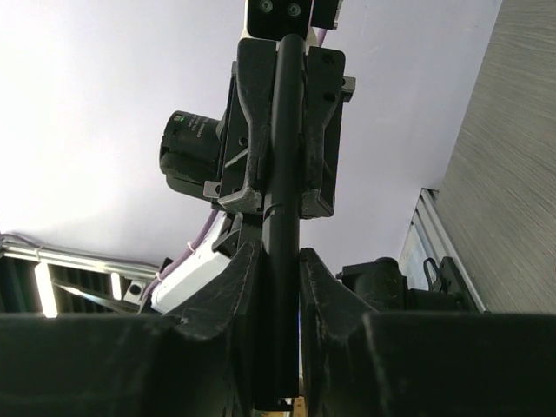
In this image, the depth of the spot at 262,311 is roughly 116 mm.
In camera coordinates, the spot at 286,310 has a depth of 114 mm.
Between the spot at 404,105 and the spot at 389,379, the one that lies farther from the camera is the spot at 404,105.
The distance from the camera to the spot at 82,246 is 896 mm.
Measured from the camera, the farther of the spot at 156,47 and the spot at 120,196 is the spot at 120,196.
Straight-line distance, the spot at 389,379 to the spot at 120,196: 860 mm.
